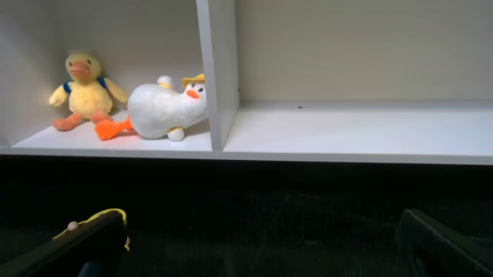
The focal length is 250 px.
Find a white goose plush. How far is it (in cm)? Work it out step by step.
Location: (158, 109)
Opposite edges: (149, 84), (152, 138)
Apparent span = sqrt((152 - 149)**2 + (138 - 84)**2) = 54 px
Actual span ~ 7.4 cm
Depth = focal length * actual span / apparent span = 250 * 7.4 / 54 = 34.3 cm
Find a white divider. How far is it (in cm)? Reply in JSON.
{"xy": [217, 73], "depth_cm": 29.4}
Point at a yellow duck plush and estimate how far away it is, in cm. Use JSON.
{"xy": [79, 88], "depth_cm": 41.2}
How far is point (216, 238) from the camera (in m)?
0.311
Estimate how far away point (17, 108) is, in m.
0.369
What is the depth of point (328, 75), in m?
0.462
